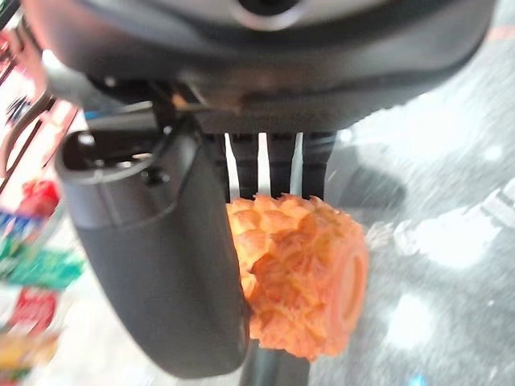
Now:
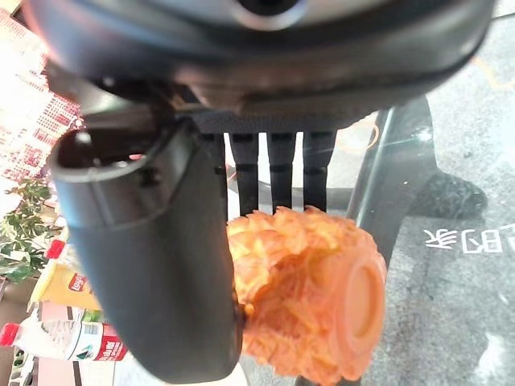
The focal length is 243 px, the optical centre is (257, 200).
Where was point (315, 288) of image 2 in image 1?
moved
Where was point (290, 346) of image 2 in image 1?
moved
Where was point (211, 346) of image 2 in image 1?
on the gripper
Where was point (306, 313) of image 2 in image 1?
moved
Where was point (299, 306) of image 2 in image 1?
moved
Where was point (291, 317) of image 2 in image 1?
moved
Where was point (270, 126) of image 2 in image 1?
on the gripper
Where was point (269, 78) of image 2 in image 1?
on the gripper
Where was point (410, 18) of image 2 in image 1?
on the gripper
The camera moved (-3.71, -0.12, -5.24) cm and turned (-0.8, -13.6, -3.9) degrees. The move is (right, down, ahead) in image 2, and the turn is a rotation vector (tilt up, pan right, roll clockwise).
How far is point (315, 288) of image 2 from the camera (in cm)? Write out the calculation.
Match in image 1: it moved, so can't triangulate
Depth ≈ 9.6 cm
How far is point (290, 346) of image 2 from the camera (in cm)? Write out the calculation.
Match in image 1: it moved, so can't triangulate
Depth ≈ 9.4 cm
